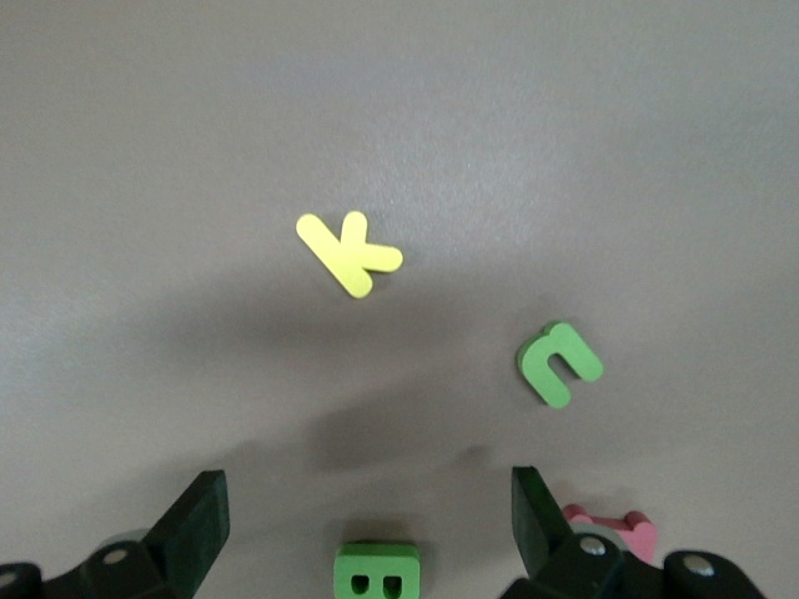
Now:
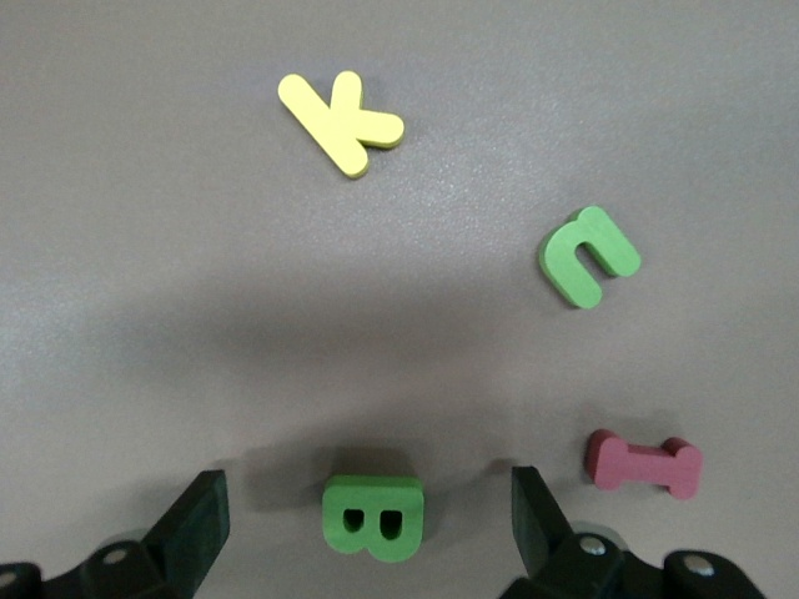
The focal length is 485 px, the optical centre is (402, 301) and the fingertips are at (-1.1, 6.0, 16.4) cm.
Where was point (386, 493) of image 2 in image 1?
[388, 561]
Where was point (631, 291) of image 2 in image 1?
[595, 392]
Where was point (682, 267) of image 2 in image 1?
[638, 374]
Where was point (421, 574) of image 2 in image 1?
out of view
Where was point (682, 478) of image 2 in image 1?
[639, 548]
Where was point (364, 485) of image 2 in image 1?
[369, 555]
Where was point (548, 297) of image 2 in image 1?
[525, 395]
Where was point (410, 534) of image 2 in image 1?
[408, 595]
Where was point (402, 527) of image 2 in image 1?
[402, 590]
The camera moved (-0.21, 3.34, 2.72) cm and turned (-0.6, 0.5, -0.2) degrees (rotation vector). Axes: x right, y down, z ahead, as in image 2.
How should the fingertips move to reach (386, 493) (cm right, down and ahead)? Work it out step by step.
In image 1: (388, 561)
Lens distortion: small
Without the rotation = (388, 561) rotated by (0.6, -0.5, 0.2) degrees = (383, 555)
Disparity in y = 555 − 493 = 62 px
Pixels from centre = 555 − 301 = 254 px
Depth = (focal length × move down − pixels from centre × move ahead) / disparity = (485 × 3.34 − 254 × 2.72) / 62 = (1619.9 − 690.88) / 62 = 929.02 / 62 = 15.0 cm
Right of the camera = (x − centre x) × depth / focal length = (386 − 402) × 15.0 / 485 = -0.5 cm
Down from the camera = (y − centre y) × depth / focal length = (493 − 301) × 15.0 / 485 = 5.9 cm
From the fingertips = (right, down, depth) − fingertips = (-0.5, 5.9, 15.0) − (-1.1, 6.0, 16.4) = (0.6, -0.1, -1.4) cm
Between the fingers? yes
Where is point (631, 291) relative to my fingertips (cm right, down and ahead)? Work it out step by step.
In image 1: (595, 392)
Lens distortion: small
Without the rotation = (595, 392) rotated by (0.6, -0.5, 0.2) degrees = (589, 387)
Disparity in y = 387 − 291 = 96 px
Pixels from centre = 387 − 301 = 86 px
Depth = (focal length × move down − pixels from centre × move ahead) / disparity = (485 × 3.34 − 86 × 2.72) / 96 = (1619.9 − 233.92) / 96 = 1385.98 / 96 = 14.4 cm
Right of the camera = (x − centre x) × depth / focal length = (631 − 402) × 14.4 / 485 = 6.8 cm
Down from the camera = (y − centre y) × depth / focal length = (291 − 301) × 14.4 / 485 = -0.3 cm
From the fingertips = (right, down, depth) − fingertips = (6.8, -0.3, 14.4) − (-1.1, 6.0, 16.4) = (7.9, -6.3, -2.0) cm
Between the fingers? no
